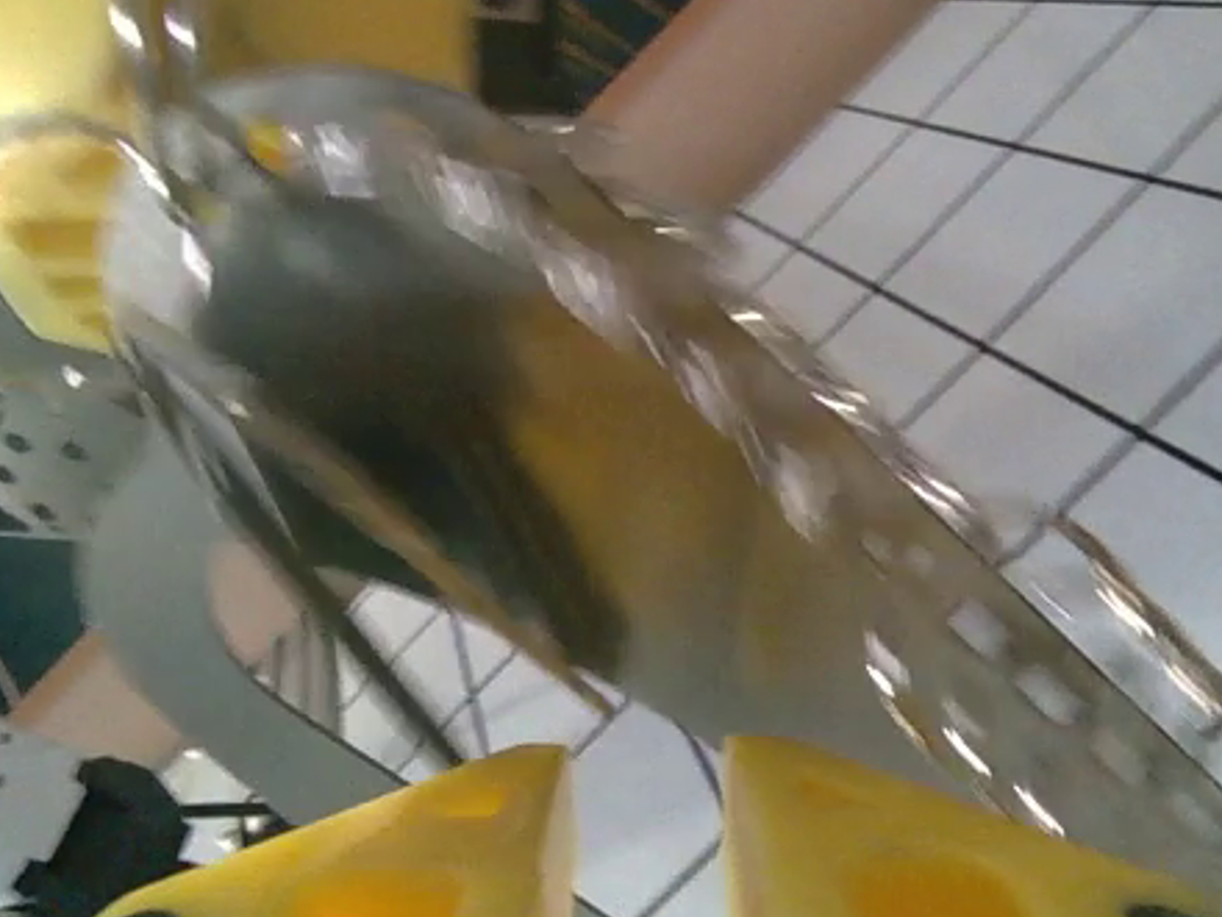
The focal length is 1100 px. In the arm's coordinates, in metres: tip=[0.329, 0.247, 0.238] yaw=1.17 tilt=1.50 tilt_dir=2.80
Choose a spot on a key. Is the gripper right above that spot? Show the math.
Key: pixel (390, 395)
Spot straight below the gripper: below the picture
Offset right in the picture ≈ 0.006 m
Offset up in the picture ≈ 0.010 m
Picture right, in the arm's axes = (cos(yaw), sin(yaw)) = (cos(1.17), sin(1.17)) = (0.390, 0.921)
Picture up, in the arm's axes = (-sin(yaw), cos(yaw)) = (-0.921, 0.390)
Move = offset right × picture right + offset up × picture up = 0.006 × (0.390, 0.921) + 0.010 × (-0.921, 0.390) = (-0.007, 0.009) m
New position = tip + move = (0.329, 0.247) + (-0.007, 0.009) = (0.322, 0.256) m
Distance to move = √((-0.007)² + 0.009²) = 0.011 m
Lined up (within 0.02 m)? 0.011 < 0.02, so yes
